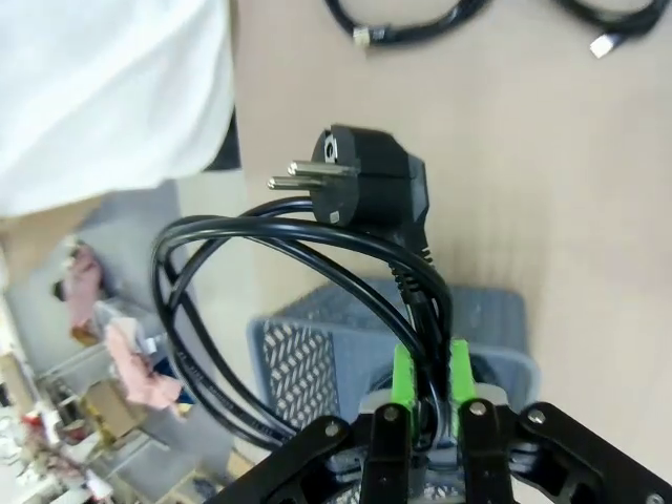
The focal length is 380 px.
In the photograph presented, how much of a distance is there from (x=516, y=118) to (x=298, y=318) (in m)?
0.236

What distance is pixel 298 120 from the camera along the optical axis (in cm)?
35.8

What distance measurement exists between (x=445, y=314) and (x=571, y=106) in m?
0.237

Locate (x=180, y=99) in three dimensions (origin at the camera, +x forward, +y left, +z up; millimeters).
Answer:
(339, 158, 160)

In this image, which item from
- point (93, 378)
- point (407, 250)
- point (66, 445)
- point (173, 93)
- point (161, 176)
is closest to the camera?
point (407, 250)

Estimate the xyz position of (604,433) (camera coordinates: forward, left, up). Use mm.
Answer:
(310, -292, -191)

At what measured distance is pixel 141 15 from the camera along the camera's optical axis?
261 mm

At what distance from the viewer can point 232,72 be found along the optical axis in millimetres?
373

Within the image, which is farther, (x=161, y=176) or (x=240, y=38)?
(x=161, y=176)

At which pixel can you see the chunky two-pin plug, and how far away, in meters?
(369,190), 0.116 meters

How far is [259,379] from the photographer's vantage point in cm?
31.6

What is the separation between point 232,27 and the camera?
35.5 cm

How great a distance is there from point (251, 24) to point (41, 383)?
138.99 inches

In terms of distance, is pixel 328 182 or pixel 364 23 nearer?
pixel 328 182

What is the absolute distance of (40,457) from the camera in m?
1.757

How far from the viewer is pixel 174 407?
2.215 m

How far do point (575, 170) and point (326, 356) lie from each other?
0.313m

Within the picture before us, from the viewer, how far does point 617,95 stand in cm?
22.5
